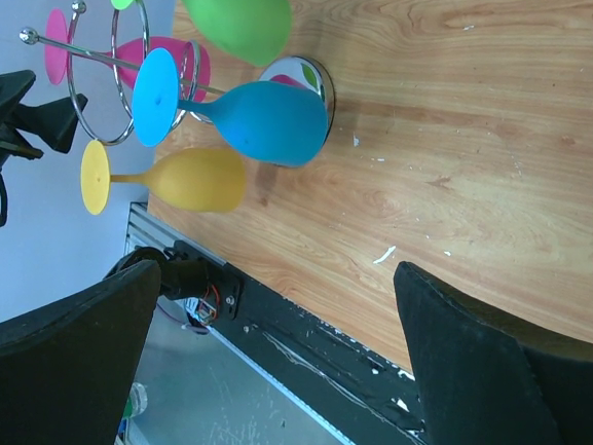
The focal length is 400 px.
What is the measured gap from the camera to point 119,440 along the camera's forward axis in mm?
926

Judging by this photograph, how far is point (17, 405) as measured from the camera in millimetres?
73

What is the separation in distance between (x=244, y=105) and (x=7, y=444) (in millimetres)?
317

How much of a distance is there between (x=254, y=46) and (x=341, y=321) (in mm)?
332

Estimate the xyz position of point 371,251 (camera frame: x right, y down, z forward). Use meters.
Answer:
(0.086, 0.033, 0.459)

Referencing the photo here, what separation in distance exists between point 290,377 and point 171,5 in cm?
73.9

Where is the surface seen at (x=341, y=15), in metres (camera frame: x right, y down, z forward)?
(0.055, -0.252, 0.484)

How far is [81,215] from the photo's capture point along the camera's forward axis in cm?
80.7

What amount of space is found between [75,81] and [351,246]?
23.88 inches

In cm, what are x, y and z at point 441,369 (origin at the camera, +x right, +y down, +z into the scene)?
(3.9, 3.9, 10.7)

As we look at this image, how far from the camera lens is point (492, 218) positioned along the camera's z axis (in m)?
0.369

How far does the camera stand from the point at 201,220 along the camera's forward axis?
694mm

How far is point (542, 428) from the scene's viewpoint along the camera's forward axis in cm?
6.5

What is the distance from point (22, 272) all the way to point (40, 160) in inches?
8.73

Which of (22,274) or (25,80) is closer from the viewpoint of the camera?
(25,80)

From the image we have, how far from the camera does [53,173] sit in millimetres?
746

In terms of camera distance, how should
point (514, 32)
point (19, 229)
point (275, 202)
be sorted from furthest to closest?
point (19, 229) > point (275, 202) > point (514, 32)

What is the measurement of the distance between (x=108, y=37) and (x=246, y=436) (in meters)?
0.743

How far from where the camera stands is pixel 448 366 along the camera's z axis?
0.102m

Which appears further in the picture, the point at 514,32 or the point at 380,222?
the point at 380,222

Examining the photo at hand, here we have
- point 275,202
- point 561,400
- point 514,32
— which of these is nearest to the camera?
point 561,400

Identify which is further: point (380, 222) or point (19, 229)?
point (19, 229)

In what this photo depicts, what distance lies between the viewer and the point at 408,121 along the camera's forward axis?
42.6 centimetres
